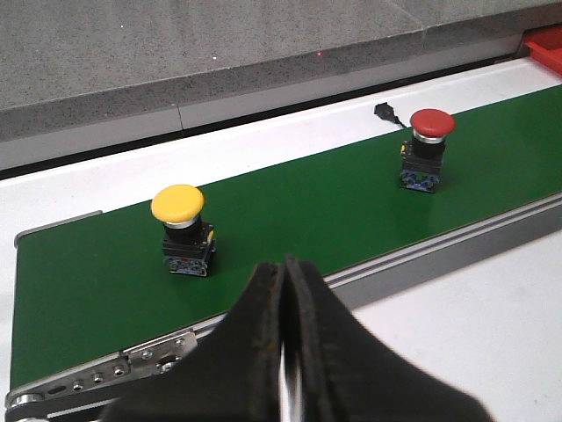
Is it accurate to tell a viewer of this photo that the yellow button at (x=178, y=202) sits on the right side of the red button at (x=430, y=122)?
no

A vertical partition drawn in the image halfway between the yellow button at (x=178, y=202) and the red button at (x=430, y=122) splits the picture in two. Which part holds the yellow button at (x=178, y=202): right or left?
left

